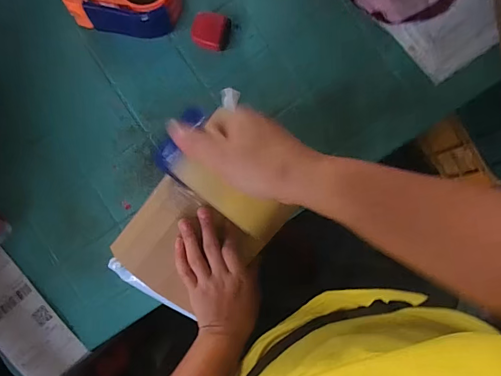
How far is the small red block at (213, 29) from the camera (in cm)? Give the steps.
Endpoints: (190, 31), (230, 31)
Real span: about 5.7 cm
Span in the image = 230 - 190 = 40 px
Focal length: about 390 px
Depth = focal length * real span / span in the image = 390 * 5.7 / 40 = 55.6 cm
